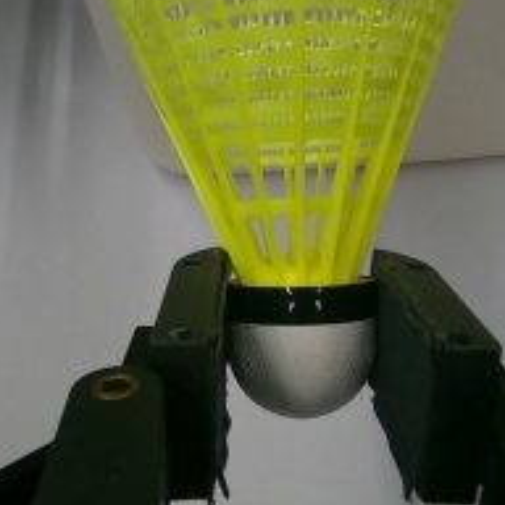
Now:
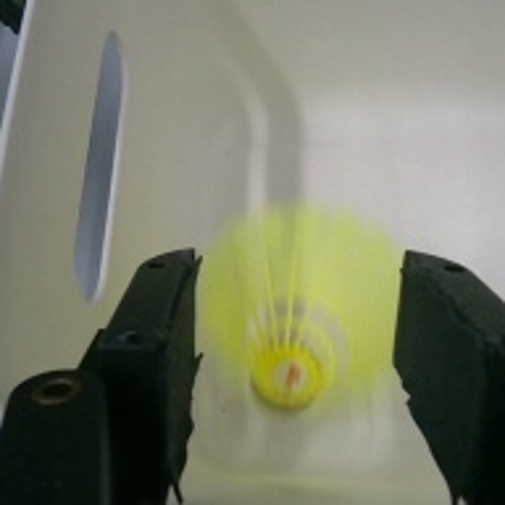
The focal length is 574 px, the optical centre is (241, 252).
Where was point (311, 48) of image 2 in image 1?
out of view
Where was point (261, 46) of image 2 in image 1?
out of view
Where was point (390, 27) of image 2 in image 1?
out of view
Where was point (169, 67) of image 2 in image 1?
out of view
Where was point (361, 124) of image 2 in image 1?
out of view
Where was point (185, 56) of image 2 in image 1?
out of view
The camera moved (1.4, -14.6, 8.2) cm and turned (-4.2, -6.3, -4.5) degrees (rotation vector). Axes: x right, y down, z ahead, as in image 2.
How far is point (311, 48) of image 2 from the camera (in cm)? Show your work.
In image 1: out of view, so can't triangulate
Depth ≈ 24.9 cm
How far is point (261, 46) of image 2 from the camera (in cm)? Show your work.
In image 1: out of view, so can't triangulate
Depth ≈ 24.6 cm
